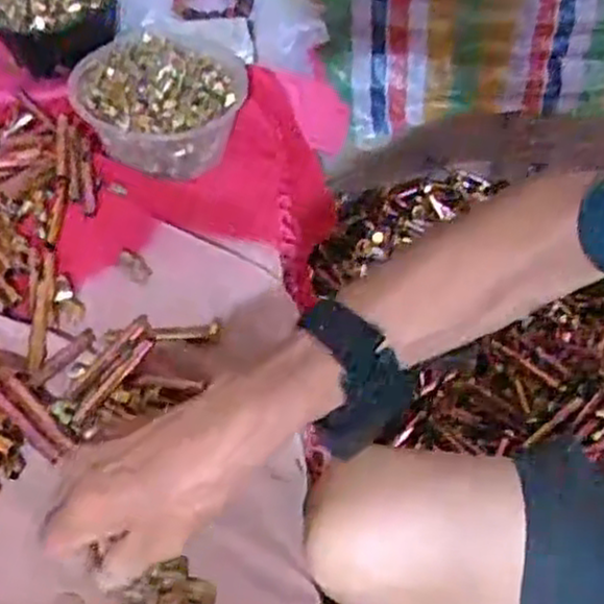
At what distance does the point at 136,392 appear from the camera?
59.3cm

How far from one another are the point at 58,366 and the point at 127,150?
22.2cm

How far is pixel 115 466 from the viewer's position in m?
0.423

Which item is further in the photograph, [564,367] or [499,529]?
[564,367]

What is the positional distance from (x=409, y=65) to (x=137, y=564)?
87.5 cm

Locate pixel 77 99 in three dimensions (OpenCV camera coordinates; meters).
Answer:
(-0.203, -0.184, 0.717)

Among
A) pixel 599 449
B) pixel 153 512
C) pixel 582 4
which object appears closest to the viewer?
pixel 153 512

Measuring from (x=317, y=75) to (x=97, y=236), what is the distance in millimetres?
463

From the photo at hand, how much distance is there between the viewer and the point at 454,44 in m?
1.095

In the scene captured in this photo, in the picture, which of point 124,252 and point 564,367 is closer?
point 124,252

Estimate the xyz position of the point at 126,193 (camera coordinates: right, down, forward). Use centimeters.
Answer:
(-16.7, -10.4, 75.3)

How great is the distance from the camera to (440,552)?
0.490 meters

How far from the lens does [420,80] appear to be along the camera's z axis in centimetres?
115.0

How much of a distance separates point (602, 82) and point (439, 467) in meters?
0.826

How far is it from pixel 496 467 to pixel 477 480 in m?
0.021

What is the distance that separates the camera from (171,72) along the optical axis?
0.731m

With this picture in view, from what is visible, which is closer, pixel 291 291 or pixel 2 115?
pixel 291 291

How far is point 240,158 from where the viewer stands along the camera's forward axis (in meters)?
0.742

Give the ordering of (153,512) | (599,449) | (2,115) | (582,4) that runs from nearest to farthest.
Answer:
1. (153,512)
2. (2,115)
3. (599,449)
4. (582,4)

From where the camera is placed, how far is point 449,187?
1291 millimetres

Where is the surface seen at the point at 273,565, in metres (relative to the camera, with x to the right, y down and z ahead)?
(-0.018, 0.172, 0.512)

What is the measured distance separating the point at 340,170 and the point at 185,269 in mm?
614

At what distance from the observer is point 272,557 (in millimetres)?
515
